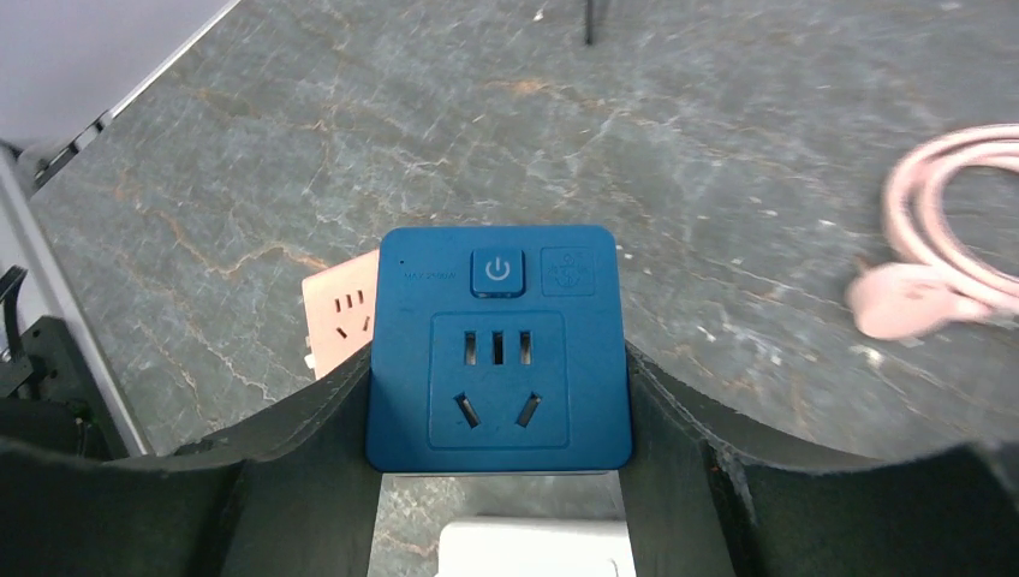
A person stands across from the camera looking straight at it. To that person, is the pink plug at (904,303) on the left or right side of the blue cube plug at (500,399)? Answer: left
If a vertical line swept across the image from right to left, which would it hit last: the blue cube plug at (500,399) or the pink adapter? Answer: the blue cube plug
